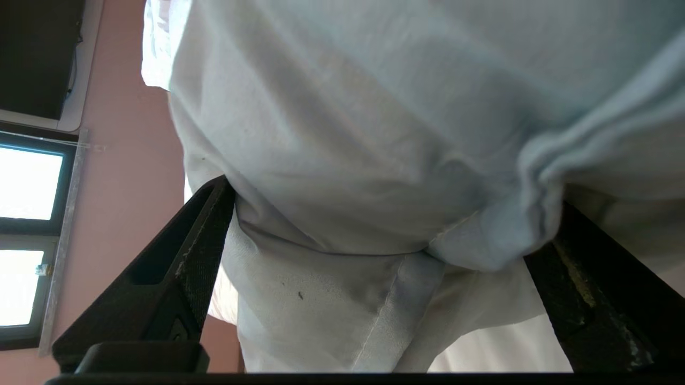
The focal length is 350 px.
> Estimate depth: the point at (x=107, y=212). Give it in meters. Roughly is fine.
That's 2.00 m.
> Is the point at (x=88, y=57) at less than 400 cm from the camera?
Yes.
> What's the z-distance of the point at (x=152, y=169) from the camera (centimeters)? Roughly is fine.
Looks like 215 cm.
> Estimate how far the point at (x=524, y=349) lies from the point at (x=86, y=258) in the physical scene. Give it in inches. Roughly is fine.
Somewhere around 92 in.
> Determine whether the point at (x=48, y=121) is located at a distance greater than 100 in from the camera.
No.
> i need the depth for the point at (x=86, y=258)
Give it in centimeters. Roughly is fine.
It's roughly 192 cm from the lens.
